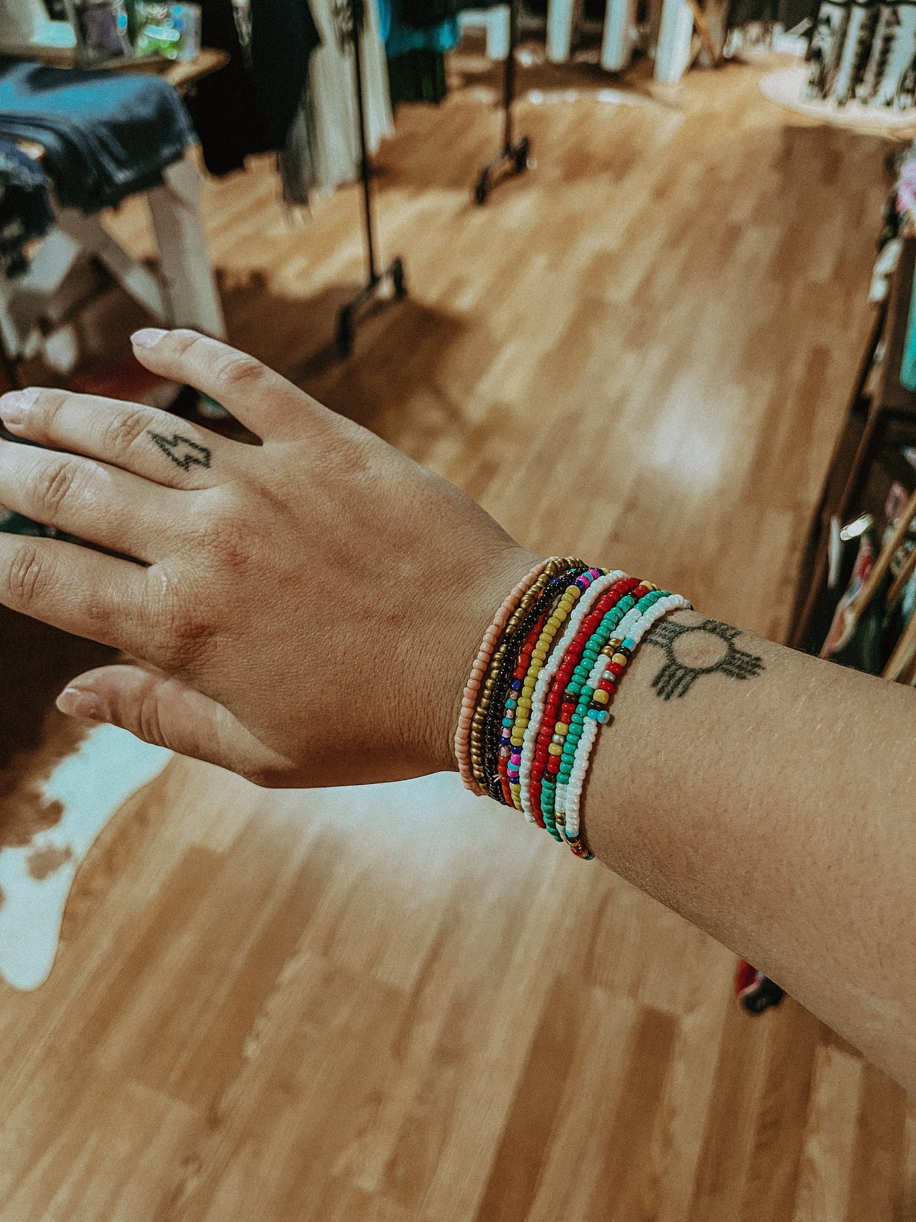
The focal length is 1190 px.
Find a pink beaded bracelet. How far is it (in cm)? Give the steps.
Pixel: (482, 672)
Edges: (462, 780), (540, 560)
Size in pixels = sqrt((540 - 462)^2 + (780 - 560)^2) = 233 px
Real size: about 5.7 cm
Depth = focal length * real size / size in pixels = 1190 * 5.7 / 233 = 29.1 cm
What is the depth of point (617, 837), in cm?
27.2
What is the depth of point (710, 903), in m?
0.26
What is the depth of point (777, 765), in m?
0.25
